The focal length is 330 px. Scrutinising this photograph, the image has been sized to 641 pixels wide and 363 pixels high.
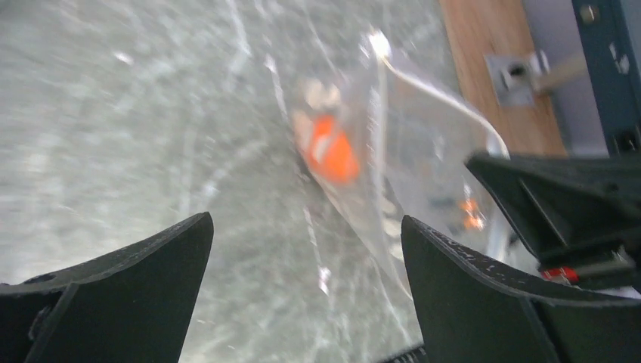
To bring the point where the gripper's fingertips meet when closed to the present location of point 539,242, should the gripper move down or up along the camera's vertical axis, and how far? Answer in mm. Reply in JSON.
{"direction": "down", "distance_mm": 22}

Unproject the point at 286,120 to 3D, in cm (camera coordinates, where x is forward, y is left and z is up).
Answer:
(44.0, 4.4, 8.5)

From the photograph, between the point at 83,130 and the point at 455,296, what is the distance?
1.319 ft

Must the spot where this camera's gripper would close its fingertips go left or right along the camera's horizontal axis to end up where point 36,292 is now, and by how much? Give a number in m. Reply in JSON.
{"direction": "left", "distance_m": 0.047}

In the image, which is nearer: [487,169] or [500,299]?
[500,299]

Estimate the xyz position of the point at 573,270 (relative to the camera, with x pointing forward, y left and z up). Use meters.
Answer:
(0.195, -0.154, -0.053)

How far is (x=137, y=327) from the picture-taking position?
8.9 cm

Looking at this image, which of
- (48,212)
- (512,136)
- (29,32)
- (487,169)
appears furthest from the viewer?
(512,136)

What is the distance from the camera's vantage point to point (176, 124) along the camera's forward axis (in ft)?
1.268

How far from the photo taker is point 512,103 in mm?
599

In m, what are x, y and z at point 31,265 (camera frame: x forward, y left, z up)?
(0.311, 0.278, -0.079)

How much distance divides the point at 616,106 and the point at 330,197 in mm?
309

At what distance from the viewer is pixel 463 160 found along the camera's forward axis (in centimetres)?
24.7

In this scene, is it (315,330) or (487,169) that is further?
(315,330)

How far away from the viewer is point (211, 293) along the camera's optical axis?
0.364m

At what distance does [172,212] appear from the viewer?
366 millimetres

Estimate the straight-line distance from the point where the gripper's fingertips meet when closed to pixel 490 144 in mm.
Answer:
149

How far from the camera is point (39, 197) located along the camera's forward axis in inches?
12.75

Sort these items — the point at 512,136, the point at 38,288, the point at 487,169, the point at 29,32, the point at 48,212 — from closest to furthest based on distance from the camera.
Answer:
the point at 38,288 → the point at 487,169 → the point at 48,212 → the point at 29,32 → the point at 512,136

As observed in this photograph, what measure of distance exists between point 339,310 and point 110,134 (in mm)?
340

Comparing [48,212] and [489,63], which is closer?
[48,212]

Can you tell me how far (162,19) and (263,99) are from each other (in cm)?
15.7

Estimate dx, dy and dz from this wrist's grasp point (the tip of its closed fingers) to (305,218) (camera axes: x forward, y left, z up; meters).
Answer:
(0.274, 0.012, -0.027)

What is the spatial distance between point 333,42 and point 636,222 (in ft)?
1.396

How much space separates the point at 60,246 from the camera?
32.2 cm

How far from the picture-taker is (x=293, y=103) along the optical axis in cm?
44.9

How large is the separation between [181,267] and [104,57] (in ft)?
1.211
